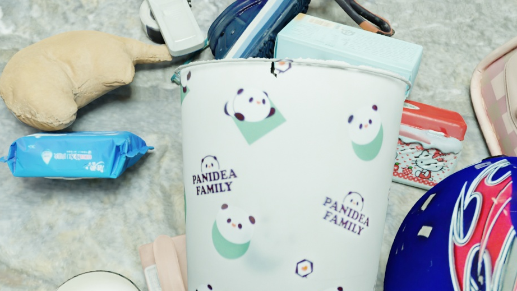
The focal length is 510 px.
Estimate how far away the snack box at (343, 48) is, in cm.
64.5
